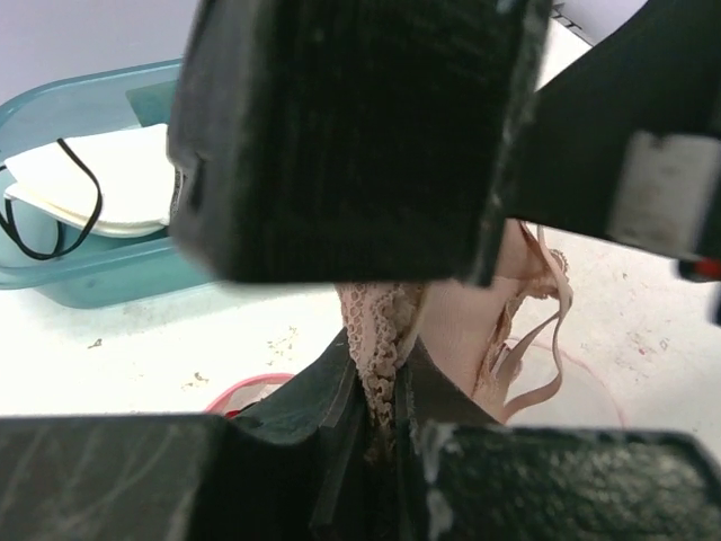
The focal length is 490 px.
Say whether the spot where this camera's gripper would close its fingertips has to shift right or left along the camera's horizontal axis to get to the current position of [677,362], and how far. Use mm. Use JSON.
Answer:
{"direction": "right", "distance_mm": 241}

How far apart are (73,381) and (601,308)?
42.7 centimetres

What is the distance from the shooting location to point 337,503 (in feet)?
0.21

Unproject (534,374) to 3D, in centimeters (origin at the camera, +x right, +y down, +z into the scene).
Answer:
(13.4, 8.0, 36.4)

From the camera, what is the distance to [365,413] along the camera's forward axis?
94 mm

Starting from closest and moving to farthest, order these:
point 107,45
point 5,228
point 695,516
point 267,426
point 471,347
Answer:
point 695,516 < point 267,426 < point 471,347 < point 5,228 < point 107,45

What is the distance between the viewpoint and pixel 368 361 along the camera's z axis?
0.325 ft

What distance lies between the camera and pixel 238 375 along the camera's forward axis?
38.5 cm

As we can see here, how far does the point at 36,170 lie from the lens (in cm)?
43.9

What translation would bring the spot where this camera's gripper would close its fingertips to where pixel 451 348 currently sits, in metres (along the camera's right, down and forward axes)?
(0.024, 0.008, 0.017)

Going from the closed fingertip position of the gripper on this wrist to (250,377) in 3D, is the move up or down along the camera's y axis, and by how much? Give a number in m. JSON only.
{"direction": "down", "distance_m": 0.064}

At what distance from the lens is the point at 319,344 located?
1.301 feet

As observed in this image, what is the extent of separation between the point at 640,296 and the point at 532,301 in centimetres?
9.5

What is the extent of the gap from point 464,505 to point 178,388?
39.0 centimetres

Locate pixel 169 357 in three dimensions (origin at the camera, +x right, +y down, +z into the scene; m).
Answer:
(-0.151, 0.070, 0.399)

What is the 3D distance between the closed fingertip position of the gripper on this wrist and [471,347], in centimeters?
4.2

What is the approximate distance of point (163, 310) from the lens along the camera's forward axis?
428mm

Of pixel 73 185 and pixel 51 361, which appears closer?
pixel 51 361

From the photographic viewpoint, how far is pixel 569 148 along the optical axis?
0.12 metres

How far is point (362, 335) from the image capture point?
0.10 meters

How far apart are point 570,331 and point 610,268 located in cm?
8.0

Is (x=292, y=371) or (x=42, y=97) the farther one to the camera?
(x=42, y=97)

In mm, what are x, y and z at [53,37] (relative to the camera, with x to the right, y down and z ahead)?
(-310, -236, 520)

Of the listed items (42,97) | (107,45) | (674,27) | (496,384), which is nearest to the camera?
(674,27)

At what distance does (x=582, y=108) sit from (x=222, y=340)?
0.35 m

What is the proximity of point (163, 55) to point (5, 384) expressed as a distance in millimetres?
379
